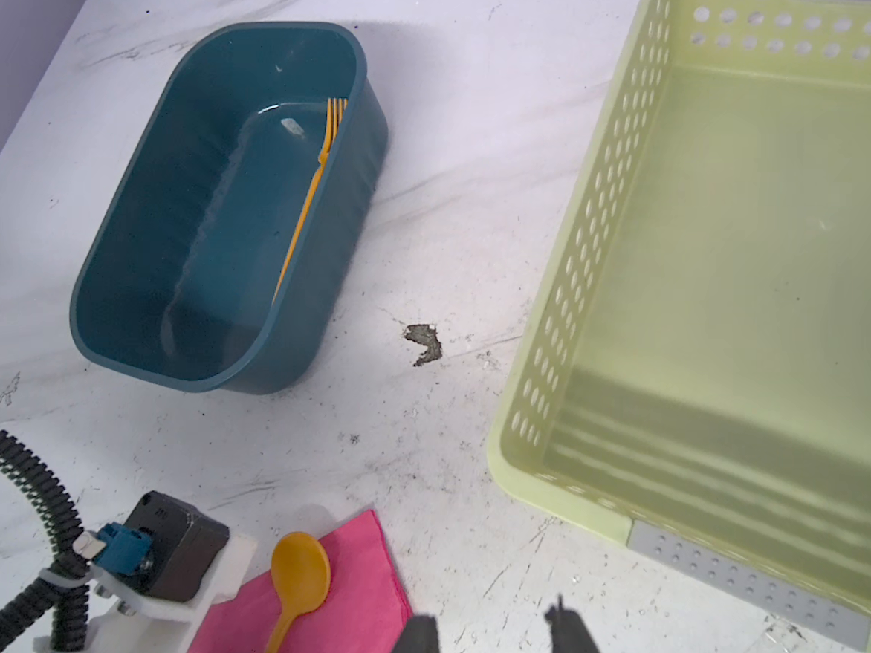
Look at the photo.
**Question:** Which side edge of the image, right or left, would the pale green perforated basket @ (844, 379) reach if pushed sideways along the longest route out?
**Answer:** left

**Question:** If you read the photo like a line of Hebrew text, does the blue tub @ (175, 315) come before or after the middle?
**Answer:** after

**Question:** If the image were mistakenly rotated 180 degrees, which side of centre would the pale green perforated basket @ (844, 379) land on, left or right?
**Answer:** left

